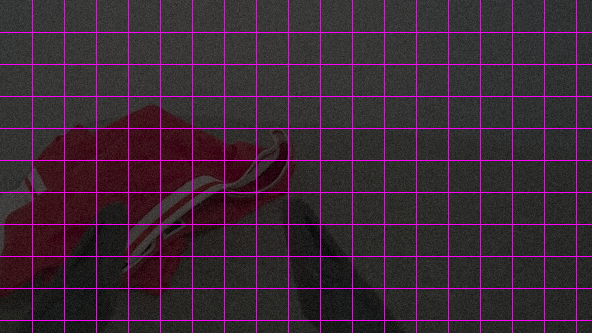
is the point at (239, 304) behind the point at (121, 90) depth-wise no
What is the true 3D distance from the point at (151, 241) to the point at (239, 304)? 67mm or so.
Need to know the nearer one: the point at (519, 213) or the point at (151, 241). The point at (151, 241) is closer.
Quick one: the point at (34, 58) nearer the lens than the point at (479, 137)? yes
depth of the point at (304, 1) Roughly 571mm from the viewpoint.
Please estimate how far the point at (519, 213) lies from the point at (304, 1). roughly 388mm
